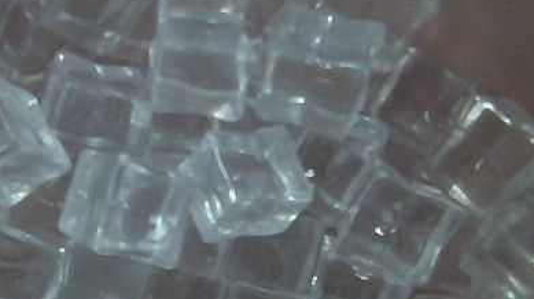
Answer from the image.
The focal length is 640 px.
I'd like to know the distance between the pink bowl near 526,25 and the ice near 251,185. A rough figure will do. Spell it out.
Answer: seven centimetres
I want to know how far the pink bowl is from the camera. A rough figure will do. Spell it out.
Answer: fourteen centimetres
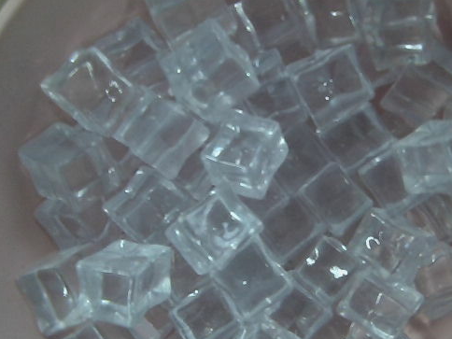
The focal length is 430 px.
I want to know how far the ice near 125,277 is from the camera. A rough figure will do. Spell it out.
Answer: fourteen centimetres
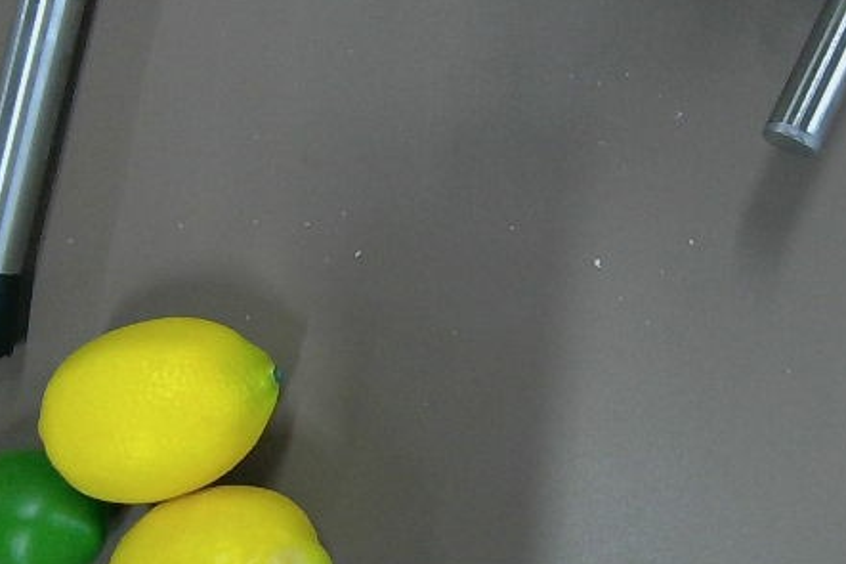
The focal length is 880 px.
I want to know how far the lemon near 155,406 is from the camera. A rough figure will do. Spell it out.
Answer: thirty-one centimetres
